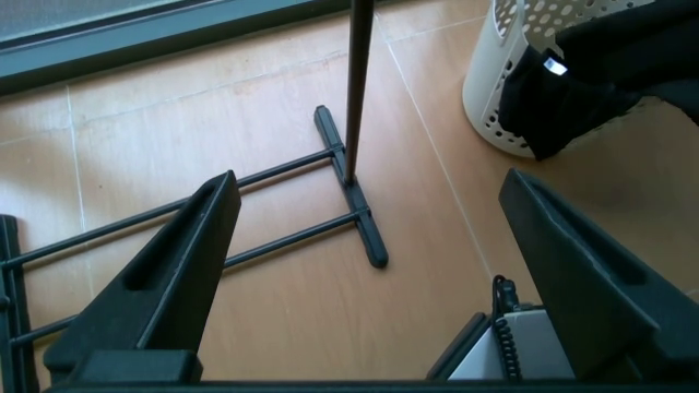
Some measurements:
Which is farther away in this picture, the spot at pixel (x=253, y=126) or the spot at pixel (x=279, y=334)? Comparing how far the spot at pixel (x=253, y=126) and the spot at pixel (x=279, y=334) are from the camera, the farther is the spot at pixel (x=253, y=126).
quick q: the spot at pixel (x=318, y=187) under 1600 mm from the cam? yep
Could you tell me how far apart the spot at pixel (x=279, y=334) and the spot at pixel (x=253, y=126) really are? The segment joining the spot at pixel (x=279, y=334) and the spot at pixel (x=253, y=126) has a length of 494 mm.
